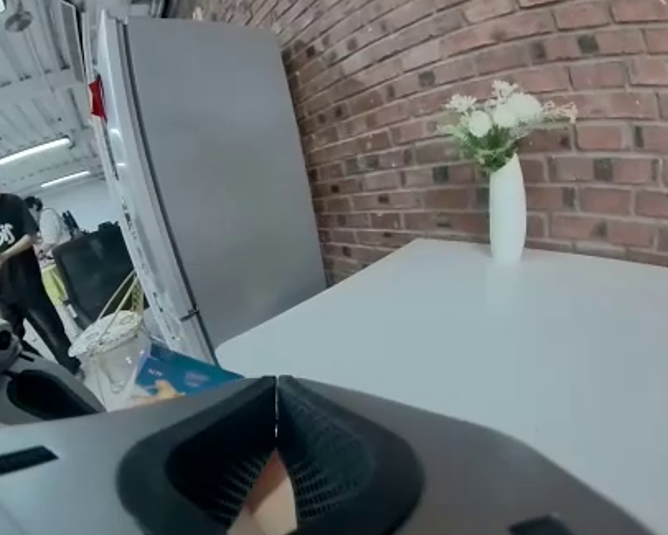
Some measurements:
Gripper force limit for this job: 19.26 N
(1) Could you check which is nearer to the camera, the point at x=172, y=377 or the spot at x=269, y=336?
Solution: The point at x=172, y=377
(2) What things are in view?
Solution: Table, vase of flowers, brick wall, grey cabinet or fridge, bin, chair, people
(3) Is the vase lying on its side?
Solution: No, it's upright
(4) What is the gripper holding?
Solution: Nothing that can be clearly seen
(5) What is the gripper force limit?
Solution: The gripper force limit is 19.26 N.
